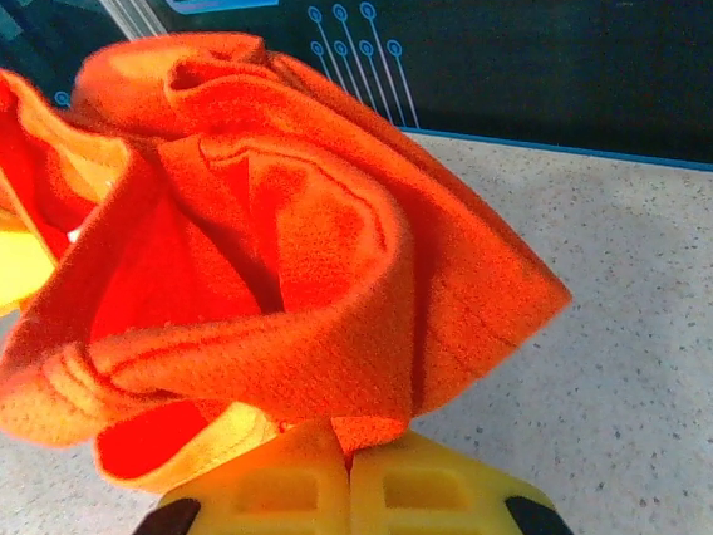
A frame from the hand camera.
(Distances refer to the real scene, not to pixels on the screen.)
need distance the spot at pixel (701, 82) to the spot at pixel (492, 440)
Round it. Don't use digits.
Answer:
twenty-eight centimetres
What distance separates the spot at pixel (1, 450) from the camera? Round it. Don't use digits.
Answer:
forty-six centimetres
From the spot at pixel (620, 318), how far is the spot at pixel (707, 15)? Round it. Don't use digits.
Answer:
twenty centimetres
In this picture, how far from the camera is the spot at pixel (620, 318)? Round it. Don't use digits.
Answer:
thirty-two centimetres
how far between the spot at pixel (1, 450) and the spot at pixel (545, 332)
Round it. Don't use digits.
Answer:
fifty centimetres
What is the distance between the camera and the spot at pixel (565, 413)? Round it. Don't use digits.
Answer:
thirty centimetres
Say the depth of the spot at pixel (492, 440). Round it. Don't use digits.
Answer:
thirty-one centimetres
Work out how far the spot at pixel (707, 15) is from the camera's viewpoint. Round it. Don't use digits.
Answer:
thirty-one centimetres
